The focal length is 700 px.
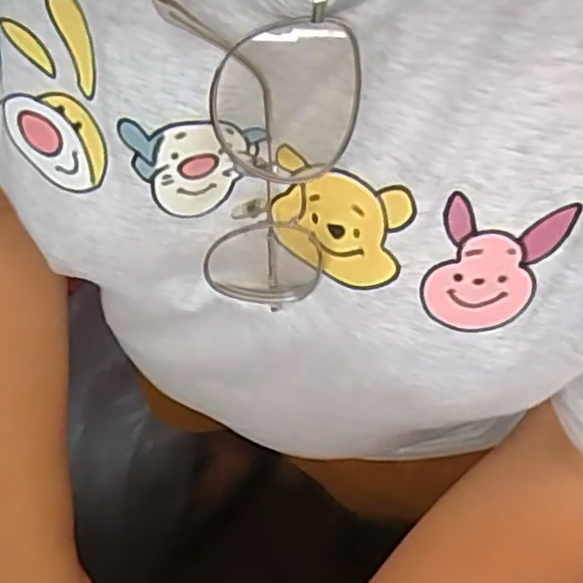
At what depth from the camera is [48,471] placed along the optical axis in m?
0.445

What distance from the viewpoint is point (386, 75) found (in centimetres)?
20.7

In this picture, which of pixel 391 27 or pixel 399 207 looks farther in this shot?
pixel 399 207

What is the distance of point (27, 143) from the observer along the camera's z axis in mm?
270

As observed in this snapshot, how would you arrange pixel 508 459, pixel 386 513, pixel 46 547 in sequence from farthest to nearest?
pixel 386 513 > pixel 46 547 > pixel 508 459

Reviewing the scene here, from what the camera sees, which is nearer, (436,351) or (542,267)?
(542,267)

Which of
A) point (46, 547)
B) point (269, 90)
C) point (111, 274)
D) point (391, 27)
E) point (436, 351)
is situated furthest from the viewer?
point (46, 547)

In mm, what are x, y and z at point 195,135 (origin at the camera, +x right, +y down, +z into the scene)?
(-34, -55, 242)

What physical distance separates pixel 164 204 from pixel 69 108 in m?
0.049

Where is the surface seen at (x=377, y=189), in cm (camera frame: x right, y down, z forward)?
(2.8, -3.4, 22.9)

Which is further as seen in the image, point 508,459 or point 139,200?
point 508,459

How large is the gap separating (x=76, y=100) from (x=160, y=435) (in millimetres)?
1079

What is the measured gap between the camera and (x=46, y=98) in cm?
25.4

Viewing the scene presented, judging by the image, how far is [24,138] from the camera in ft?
0.884

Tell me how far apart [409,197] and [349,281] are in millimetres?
44

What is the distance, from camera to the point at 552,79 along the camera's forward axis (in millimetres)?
191

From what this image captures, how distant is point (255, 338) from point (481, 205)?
0.134 m

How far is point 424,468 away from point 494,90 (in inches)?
18.57

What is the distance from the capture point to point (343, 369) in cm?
29.1

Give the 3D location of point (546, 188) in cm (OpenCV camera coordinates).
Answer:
(7.6, -3.1, 20.8)

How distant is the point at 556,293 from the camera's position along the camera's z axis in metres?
0.230

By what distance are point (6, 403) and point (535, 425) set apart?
0.305 meters

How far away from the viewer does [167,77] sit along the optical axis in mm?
231
